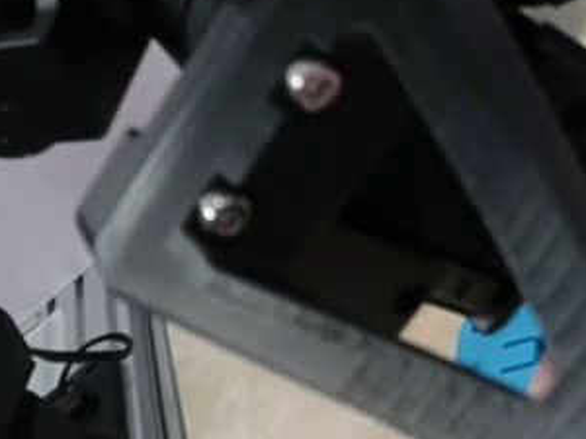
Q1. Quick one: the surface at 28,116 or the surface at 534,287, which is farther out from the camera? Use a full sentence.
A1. Between the surface at 28,116 and the surface at 534,287, the one that lies farther from the camera is the surface at 28,116.

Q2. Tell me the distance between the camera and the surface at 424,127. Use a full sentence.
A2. Along the camera's viewing axis, the surface at 424,127 is 172 millimetres out.

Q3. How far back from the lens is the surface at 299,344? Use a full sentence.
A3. Relative to the camera, the surface at 299,344 sits at a depth of 122 millimetres.

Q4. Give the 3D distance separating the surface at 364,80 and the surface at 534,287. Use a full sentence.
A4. The distance of the surface at 364,80 from the surface at 534,287 is about 36 millimetres.

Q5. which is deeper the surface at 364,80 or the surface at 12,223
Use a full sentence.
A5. Of the surface at 364,80 and the surface at 12,223, the one sitting further away is the surface at 12,223.

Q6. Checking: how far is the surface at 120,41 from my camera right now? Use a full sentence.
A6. The photo places the surface at 120,41 at a depth of 258 millimetres.

